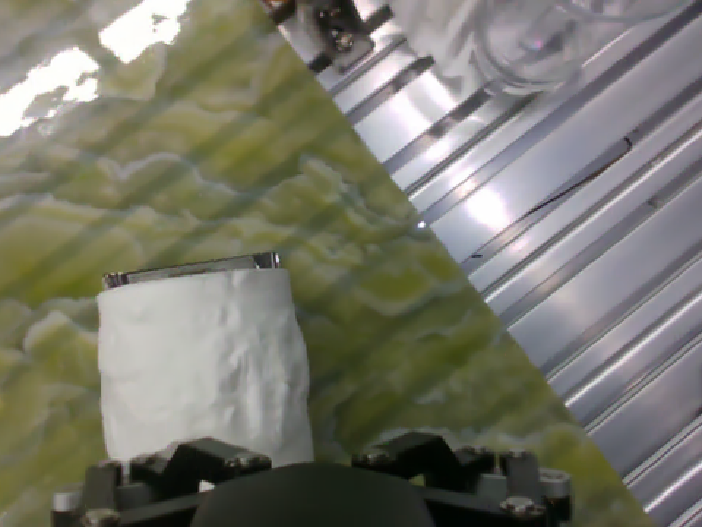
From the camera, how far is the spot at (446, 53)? About 41.2 centimeters.
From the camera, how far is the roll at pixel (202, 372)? About 28.4 centimeters.
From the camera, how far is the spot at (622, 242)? About 42.1 centimeters.
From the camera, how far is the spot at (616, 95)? About 42.7 centimeters.
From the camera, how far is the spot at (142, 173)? About 40.3 centimeters.
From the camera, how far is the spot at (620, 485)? About 41.0 centimeters.
